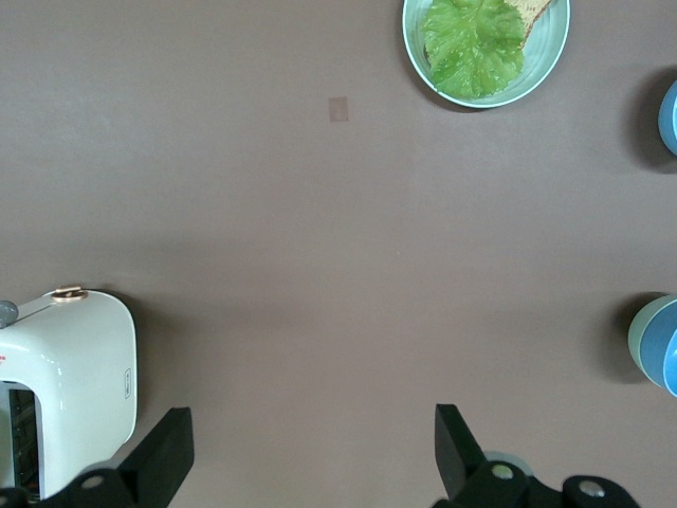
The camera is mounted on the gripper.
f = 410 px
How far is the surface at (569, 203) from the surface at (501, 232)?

10 cm

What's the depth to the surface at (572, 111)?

52 cm

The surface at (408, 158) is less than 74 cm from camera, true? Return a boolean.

True

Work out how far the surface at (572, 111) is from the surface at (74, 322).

66 cm

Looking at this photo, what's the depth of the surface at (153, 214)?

54 cm

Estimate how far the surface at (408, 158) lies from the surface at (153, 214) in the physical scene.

34 cm

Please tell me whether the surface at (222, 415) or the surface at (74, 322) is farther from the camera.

The surface at (222, 415)

